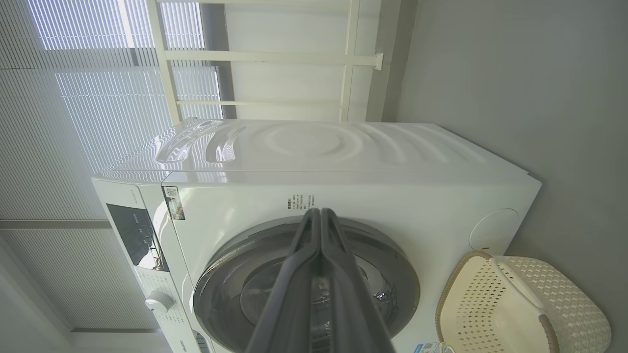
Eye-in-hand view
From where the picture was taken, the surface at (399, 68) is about 102.0 centimeters away.
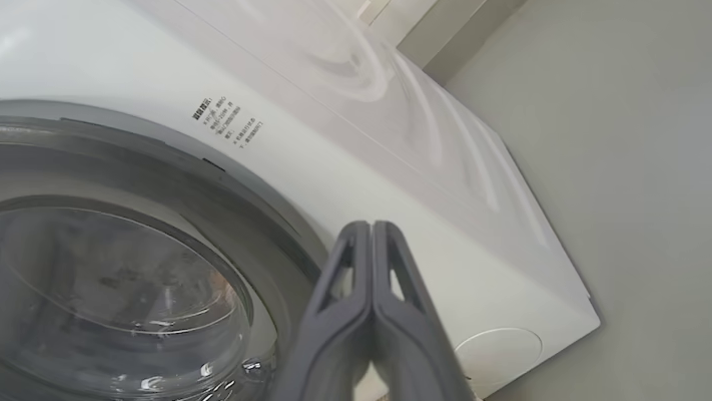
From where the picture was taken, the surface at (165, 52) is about 33.9 centimeters away.
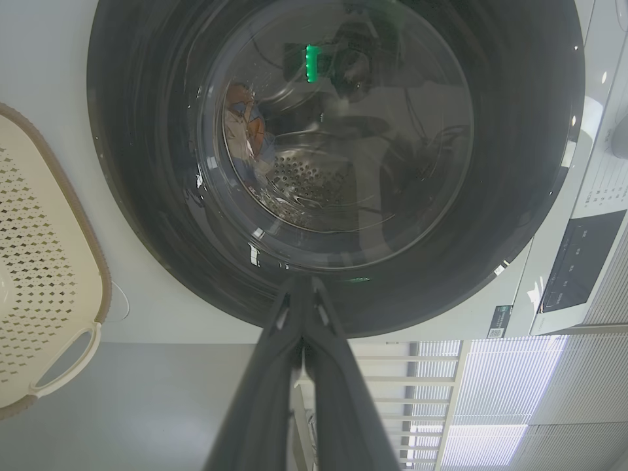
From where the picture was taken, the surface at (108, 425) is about 57.3 centimeters away.
